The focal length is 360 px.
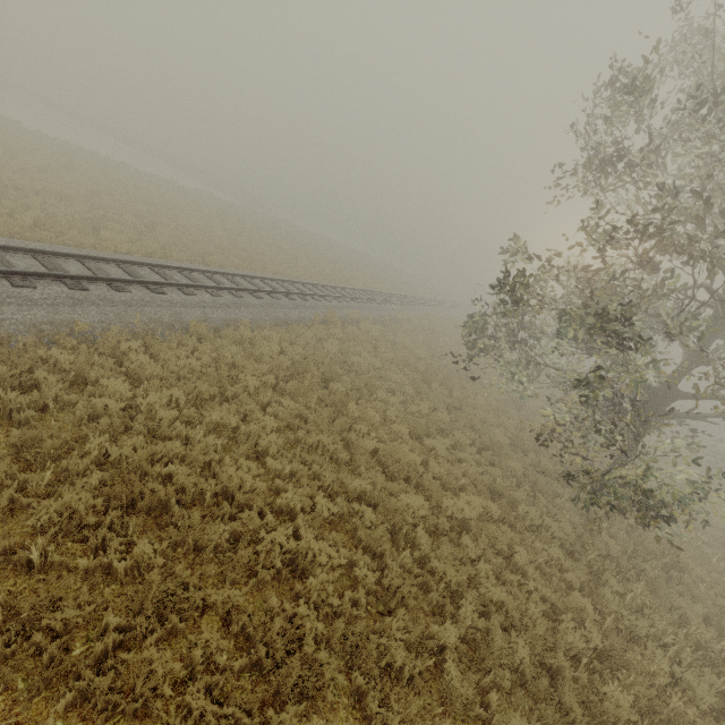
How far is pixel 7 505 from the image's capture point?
15.6ft

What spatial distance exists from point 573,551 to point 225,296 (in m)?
13.5

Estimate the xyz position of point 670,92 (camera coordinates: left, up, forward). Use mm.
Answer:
(-10301, 9049, 12141)

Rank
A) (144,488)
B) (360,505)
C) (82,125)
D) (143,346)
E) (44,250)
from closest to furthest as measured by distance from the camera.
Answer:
(144,488), (360,505), (143,346), (44,250), (82,125)

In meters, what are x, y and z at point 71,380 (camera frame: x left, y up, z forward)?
(5.79, -0.35, 7.22)

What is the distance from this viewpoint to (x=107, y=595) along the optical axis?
443 centimetres

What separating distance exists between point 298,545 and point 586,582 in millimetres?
6752

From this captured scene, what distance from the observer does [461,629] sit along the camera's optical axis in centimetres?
583

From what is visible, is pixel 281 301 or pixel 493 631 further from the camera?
pixel 281 301

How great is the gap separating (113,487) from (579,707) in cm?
789

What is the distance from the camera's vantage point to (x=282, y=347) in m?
12.9

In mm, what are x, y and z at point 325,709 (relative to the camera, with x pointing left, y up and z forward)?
(444, -4187, 4371)

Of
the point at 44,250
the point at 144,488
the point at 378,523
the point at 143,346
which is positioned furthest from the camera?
the point at 44,250

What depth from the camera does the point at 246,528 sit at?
18.6ft

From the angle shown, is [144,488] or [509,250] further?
[509,250]

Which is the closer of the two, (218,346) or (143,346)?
(143,346)

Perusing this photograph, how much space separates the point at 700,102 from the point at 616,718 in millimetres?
10784

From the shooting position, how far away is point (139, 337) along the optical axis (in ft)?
30.2

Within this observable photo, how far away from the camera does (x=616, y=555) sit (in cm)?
972

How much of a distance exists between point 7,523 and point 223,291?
33.8ft

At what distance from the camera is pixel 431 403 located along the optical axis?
1359cm
